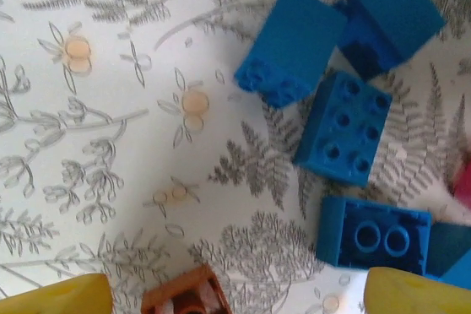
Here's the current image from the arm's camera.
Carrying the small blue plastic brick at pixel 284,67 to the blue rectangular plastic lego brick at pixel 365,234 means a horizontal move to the right in the frame.
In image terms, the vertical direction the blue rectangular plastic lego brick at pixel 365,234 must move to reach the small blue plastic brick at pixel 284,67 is up.
